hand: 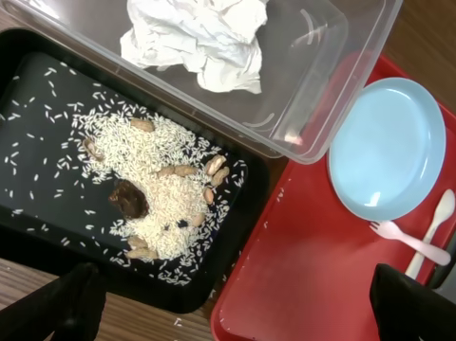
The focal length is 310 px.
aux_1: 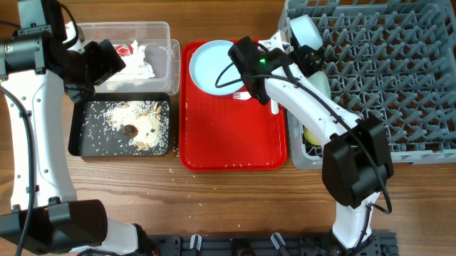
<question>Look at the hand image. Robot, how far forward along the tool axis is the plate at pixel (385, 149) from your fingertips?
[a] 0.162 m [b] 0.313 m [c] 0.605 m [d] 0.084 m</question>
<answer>[b] 0.313 m</answer>
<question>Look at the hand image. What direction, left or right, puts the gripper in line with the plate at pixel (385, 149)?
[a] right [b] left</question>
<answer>[a] right</answer>
